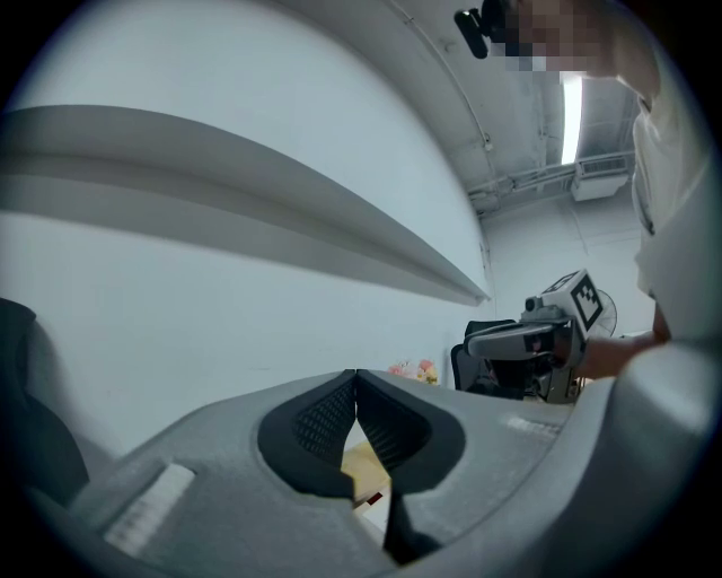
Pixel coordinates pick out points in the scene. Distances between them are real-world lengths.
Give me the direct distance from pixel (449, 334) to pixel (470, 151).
About 85.0 inches.
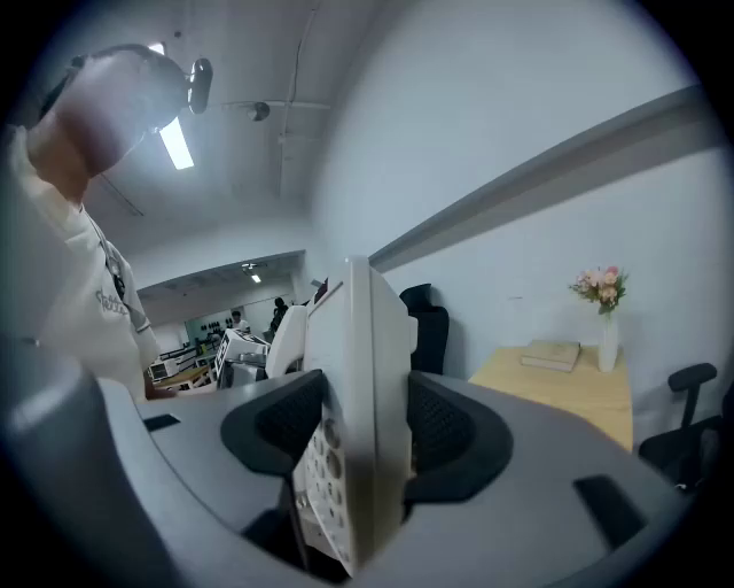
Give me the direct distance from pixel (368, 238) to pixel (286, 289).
About 164.7 inches.
